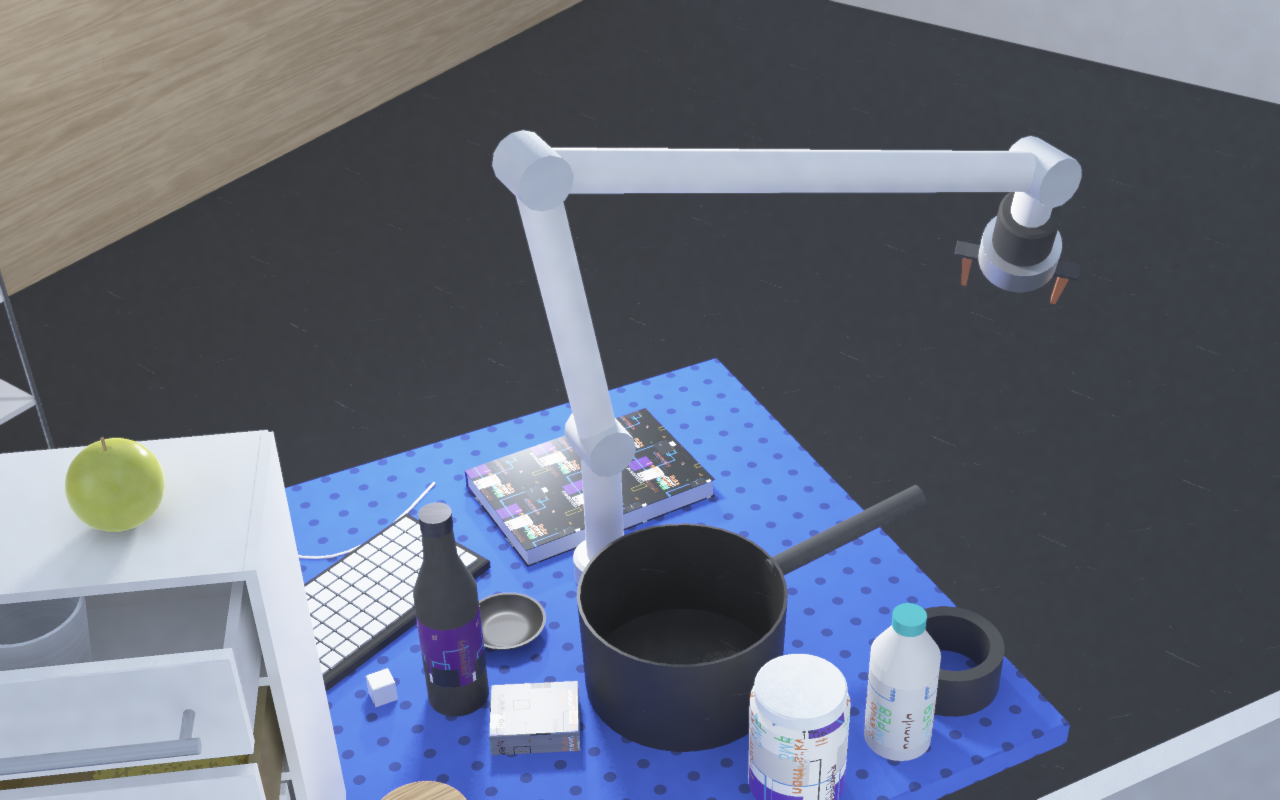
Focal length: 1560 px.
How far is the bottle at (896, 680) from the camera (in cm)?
137.9
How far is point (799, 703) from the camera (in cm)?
134.1
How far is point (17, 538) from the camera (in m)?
1.100
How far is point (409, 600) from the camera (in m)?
1.622
